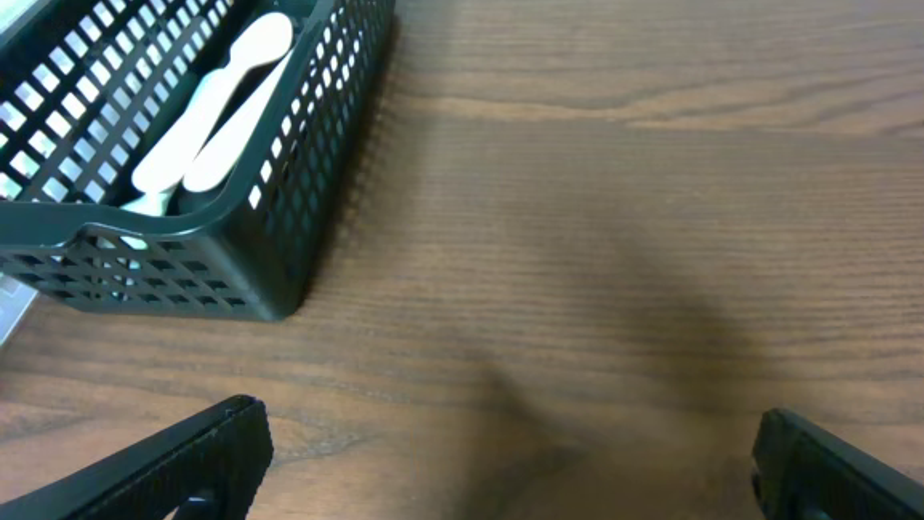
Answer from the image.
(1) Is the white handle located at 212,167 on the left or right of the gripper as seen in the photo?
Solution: left
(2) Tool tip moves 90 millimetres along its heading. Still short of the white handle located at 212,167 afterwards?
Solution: yep
